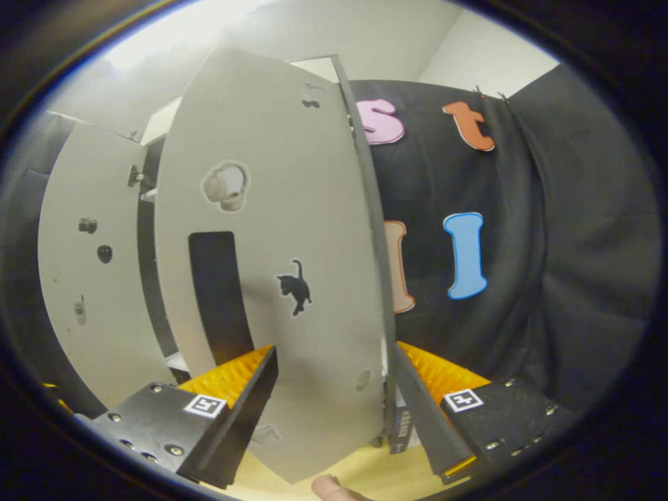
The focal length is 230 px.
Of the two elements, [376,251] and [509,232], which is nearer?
[376,251]

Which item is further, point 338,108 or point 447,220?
point 447,220

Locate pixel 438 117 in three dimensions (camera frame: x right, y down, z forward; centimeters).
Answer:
(39.5, -57.1, 63.1)

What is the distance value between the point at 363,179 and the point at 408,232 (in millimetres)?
391

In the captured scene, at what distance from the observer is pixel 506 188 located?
0.623 m

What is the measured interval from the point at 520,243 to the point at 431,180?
0.443 m

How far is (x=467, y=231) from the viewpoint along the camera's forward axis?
64.5 centimetres

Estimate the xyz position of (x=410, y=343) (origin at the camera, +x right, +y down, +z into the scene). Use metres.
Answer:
(0.267, 0.361, 0.676)

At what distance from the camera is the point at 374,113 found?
0.643 m

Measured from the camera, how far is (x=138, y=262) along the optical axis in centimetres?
34.6

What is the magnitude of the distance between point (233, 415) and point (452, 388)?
99mm

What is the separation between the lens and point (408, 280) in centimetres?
66.6

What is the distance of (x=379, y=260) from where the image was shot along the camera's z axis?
318 mm

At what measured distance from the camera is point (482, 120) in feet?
2.030

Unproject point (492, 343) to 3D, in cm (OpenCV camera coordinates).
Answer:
(63.8, 41.4, 65.1)

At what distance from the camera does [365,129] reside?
2.120ft

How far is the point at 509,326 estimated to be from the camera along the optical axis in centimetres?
64.0

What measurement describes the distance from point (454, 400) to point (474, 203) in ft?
2.504

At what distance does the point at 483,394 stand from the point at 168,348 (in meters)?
0.595

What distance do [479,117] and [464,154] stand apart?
26.9cm
